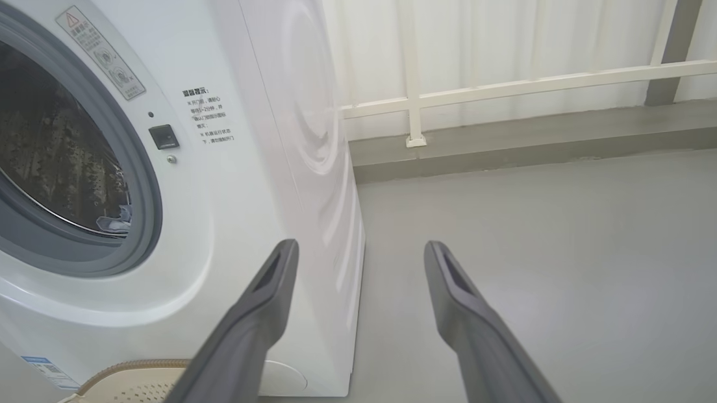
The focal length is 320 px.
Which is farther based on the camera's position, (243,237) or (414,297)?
(414,297)

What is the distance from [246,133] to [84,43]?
6.15 inches

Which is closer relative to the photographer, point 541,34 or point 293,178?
point 293,178

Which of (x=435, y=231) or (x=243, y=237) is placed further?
(x=435, y=231)

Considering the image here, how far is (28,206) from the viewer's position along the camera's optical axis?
450 millimetres

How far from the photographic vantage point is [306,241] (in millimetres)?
375

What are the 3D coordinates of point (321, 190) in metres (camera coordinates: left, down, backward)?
(0.055, -0.016, -0.470)

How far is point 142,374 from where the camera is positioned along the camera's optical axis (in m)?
0.47

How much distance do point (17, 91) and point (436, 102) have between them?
3.566 ft

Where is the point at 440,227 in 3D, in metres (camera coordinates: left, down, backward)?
(-0.227, 0.074, -0.893)

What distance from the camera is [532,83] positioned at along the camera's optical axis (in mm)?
1112

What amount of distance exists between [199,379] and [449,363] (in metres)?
0.57

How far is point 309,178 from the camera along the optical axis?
417mm

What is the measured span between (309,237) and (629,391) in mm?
531

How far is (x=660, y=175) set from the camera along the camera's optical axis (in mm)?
917

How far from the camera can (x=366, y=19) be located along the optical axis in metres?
1.09

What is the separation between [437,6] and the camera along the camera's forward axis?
106.3 centimetres

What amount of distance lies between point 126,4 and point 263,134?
133 mm

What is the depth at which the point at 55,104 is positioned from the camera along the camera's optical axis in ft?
2.04

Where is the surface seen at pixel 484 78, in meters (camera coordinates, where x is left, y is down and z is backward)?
(-0.442, -0.431, -1.155)

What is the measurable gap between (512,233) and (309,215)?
0.62 metres

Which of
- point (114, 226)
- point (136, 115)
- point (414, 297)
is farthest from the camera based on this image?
point (414, 297)

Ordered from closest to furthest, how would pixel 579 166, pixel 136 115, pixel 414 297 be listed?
pixel 136 115, pixel 414 297, pixel 579 166
